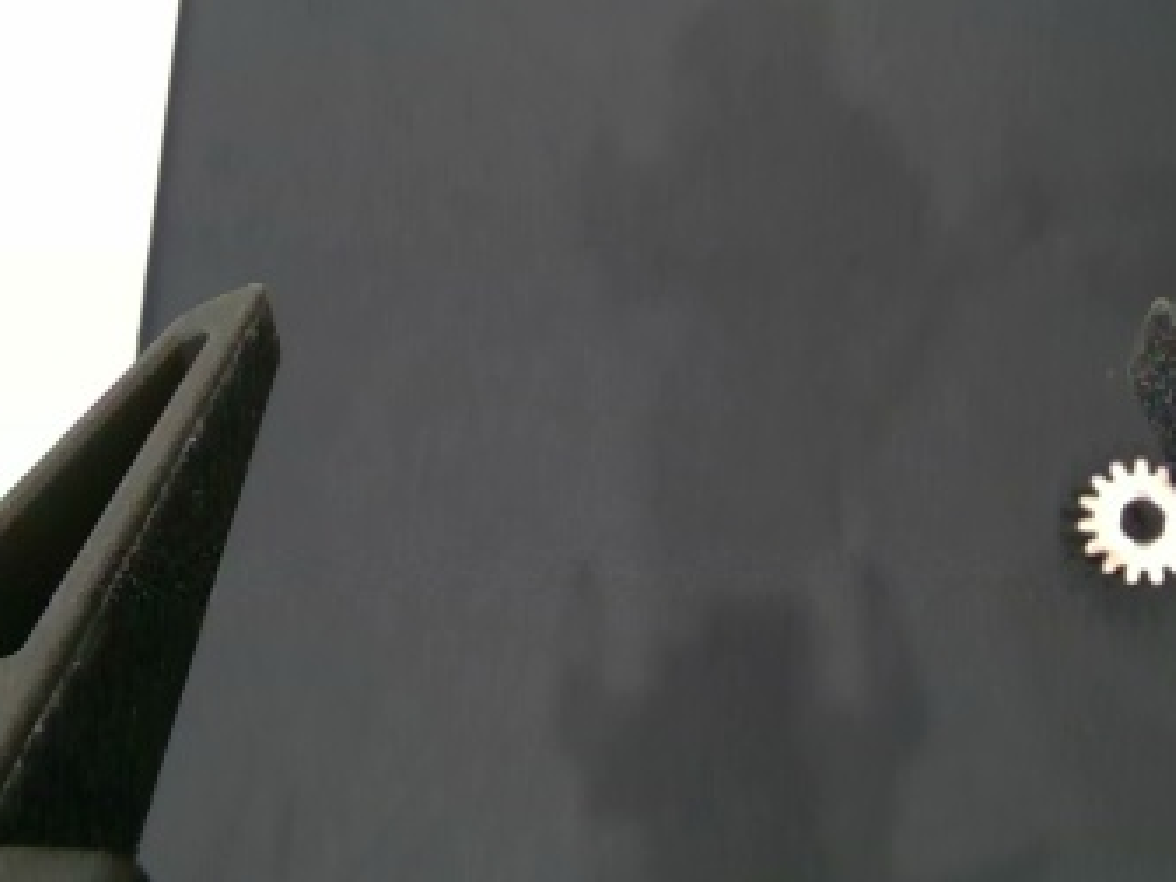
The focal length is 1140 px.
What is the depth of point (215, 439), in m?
0.103
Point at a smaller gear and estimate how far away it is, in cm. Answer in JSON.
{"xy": [1139, 533], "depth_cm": 40.4}
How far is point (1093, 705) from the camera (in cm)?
39.7
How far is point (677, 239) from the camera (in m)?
0.448
